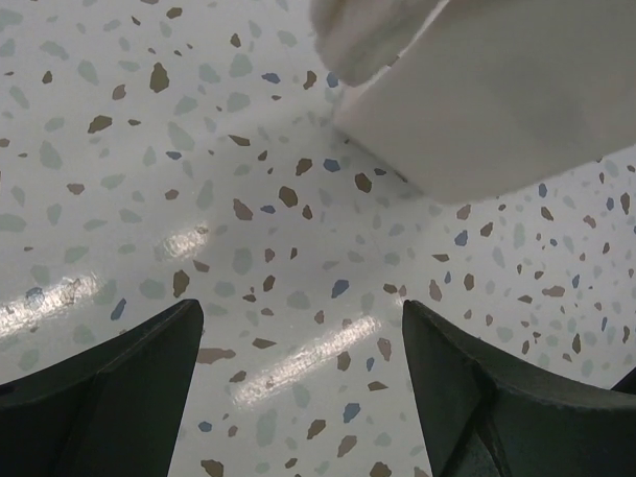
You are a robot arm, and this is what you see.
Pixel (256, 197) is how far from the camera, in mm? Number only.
335
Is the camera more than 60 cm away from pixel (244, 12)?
No
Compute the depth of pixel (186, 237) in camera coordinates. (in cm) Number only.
31.4
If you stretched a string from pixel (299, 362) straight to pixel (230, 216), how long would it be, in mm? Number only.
130
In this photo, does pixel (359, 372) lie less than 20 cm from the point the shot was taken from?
No
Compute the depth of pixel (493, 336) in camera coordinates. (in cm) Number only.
38.8
